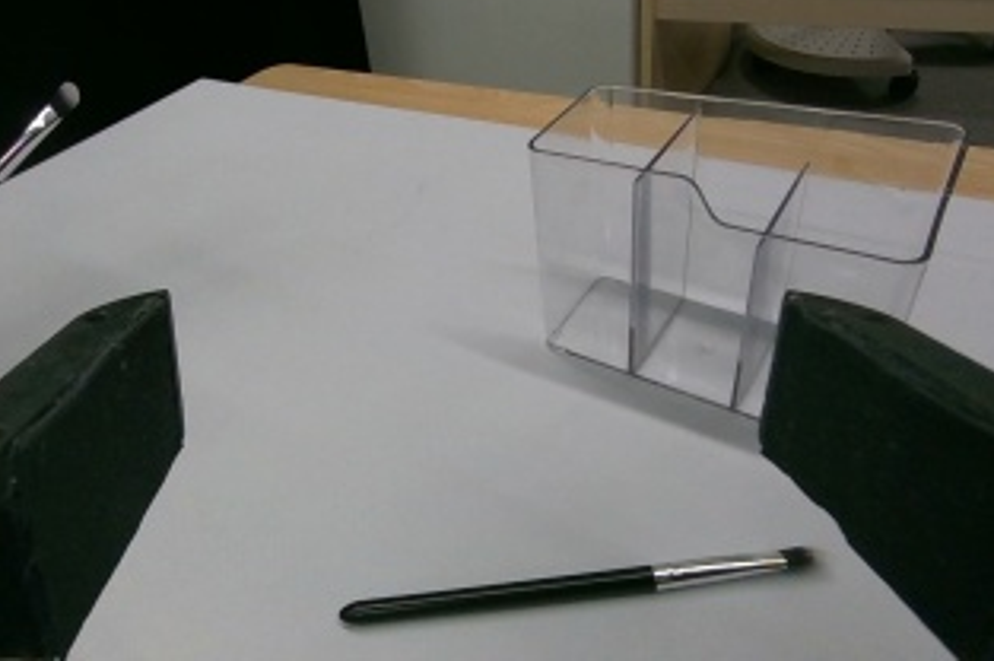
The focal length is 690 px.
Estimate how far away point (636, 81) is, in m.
1.54
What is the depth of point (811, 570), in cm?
21.4
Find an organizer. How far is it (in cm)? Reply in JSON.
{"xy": [738, 239], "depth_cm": 21.9}
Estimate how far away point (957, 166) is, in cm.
21.1
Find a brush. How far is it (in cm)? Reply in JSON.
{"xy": [563, 586], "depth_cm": 21.9}
